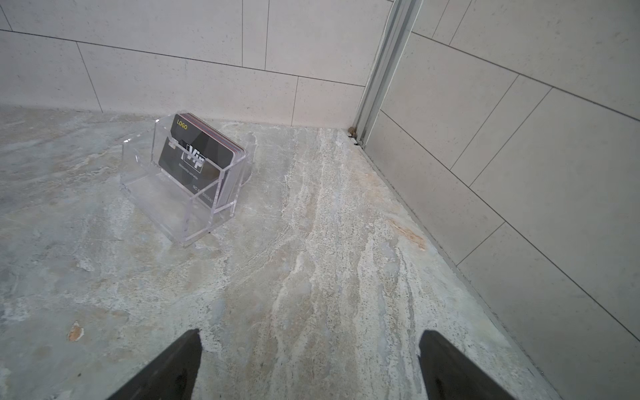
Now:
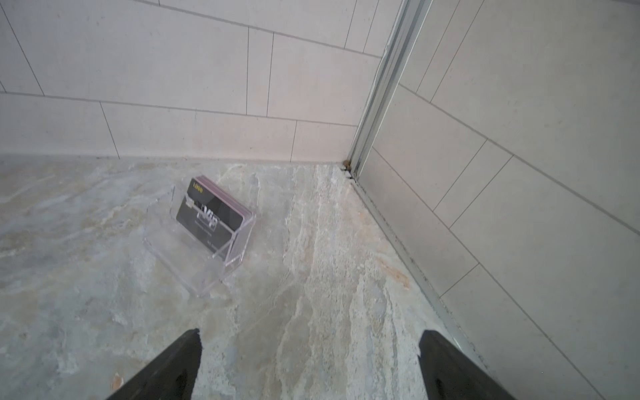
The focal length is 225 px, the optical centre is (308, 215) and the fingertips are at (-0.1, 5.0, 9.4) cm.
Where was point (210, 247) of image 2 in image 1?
[196, 191]
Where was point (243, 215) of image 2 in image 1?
[234, 151]
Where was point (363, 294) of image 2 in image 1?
[373, 253]
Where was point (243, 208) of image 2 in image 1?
[234, 145]
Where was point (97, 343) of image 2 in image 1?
[56, 289]
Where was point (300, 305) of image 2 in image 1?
[301, 260]
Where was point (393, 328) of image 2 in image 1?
[408, 288]
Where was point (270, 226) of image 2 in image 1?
[267, 182]
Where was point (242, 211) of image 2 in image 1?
[232, 148]
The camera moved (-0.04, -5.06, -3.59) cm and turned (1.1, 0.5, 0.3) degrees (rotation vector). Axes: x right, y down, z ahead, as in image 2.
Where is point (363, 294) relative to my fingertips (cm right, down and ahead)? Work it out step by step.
Same point in image 1: (373, 253)
Lens distortion: small, but non-square pixels can throw off triangulation
Estimated depth ≈ 29.1 cm
Right of the camera ≈ 7.1 cm
Down from the camera ≈ 9.5 cm
From the fingertips = (right, down, depth) − fingertips = (7.1, 9.5, 29.1) − (-0.1, 5.0, 9.4) = (7.2, 4.5, 19.7) cm
Between the fingers? no
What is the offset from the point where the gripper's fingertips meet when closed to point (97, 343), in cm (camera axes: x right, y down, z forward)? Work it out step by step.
Same point in image 1: (56, 289)
Lens distortion: small
Corrected for the turn = (56, 289) rotated by (-1.1, -0.5, -0.3) degrees = (50, 296)
Shift in x = 50 − 97 = -47 px
Pixels from centre = 50 − 308 = -258 px
Depth = (focal length × move right − pixels from centre × move ahead) / shift = (225 × (-0.04) − (-258) × (-3.59)) / (-47) = (-9 − 926.22) / (-47) = -935.22 / (-47) = 19.9 cm
Right of the camera ≈ -18.7 cm
Down from the camera ≈ 10.5 cm
From the fingertips = (right, down, depth) − fingertips = (-18.7, 10.5, 19.9) − (-0.1, 5.0, 9.4) = (-18.6, 5.5, 10.5) cm
Between the fingers? no
